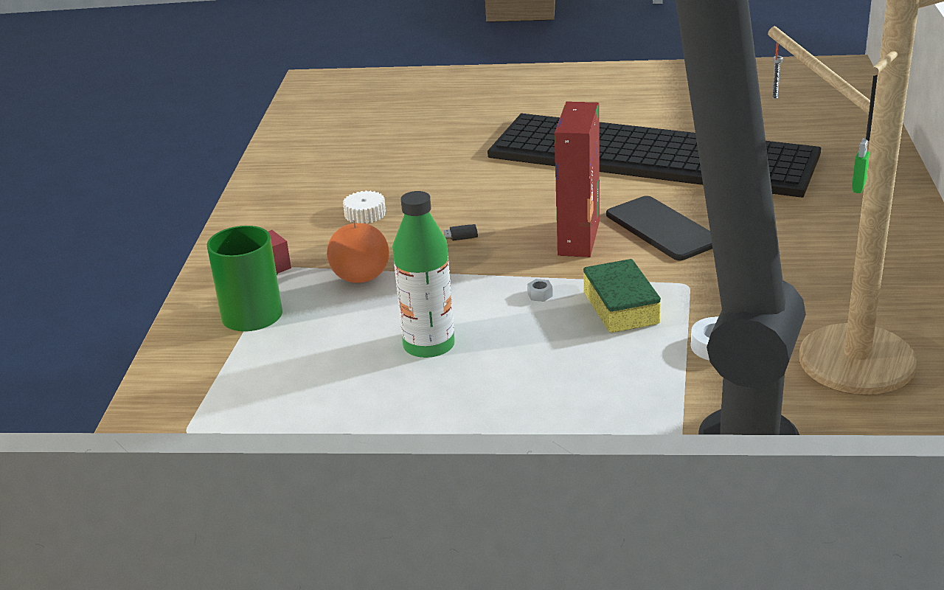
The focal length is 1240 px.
How far away does the plug at (861,167) sit from the point where this was shot?
3.4 feet
Say the depth of the sponge at (622,296).
4.4 feet
If you stretched a string from the sponge at (622,296) straight to the box at (577,178), how long would it be?
0.5 feet
